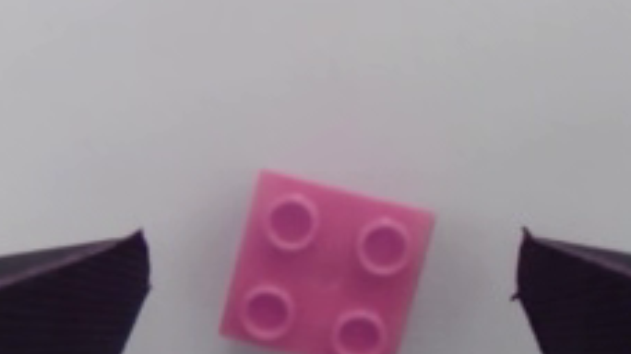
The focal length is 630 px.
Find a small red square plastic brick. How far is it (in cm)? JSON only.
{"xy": [330, 264], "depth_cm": 10.5}
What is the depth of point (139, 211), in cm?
12.6
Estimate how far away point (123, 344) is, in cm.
9.4
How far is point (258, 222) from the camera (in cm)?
10.6
